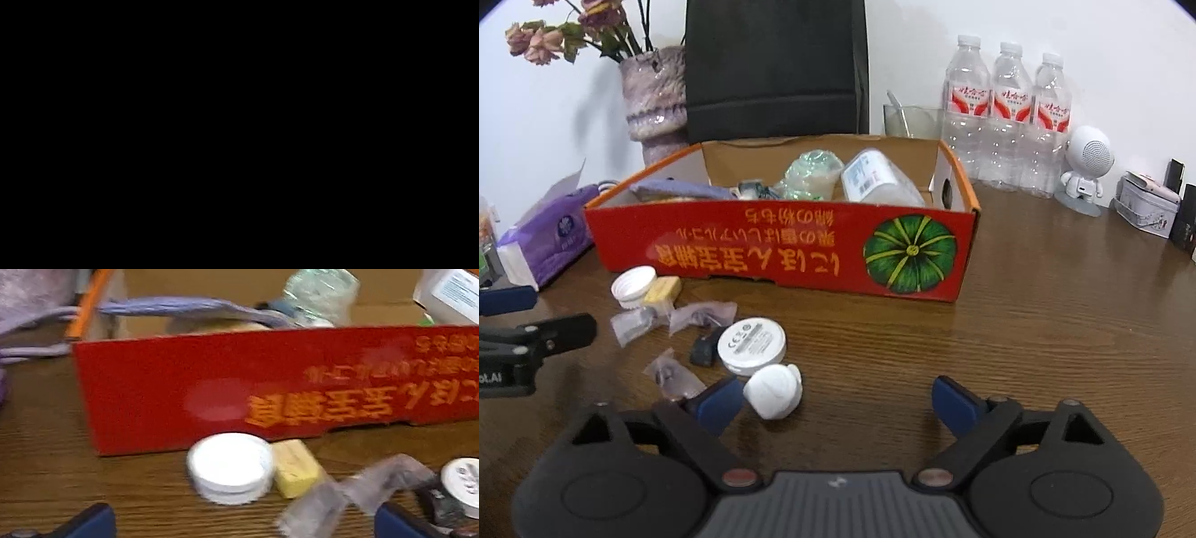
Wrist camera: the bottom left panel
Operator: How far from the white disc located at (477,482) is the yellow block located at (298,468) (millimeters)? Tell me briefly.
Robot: They're about 96 millimeters apart.
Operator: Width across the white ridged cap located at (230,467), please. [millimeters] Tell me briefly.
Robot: About 41 millimeters.
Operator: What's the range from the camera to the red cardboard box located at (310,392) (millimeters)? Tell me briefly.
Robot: The red cardboard box located at (310,392) sits about 237 millimeters away.
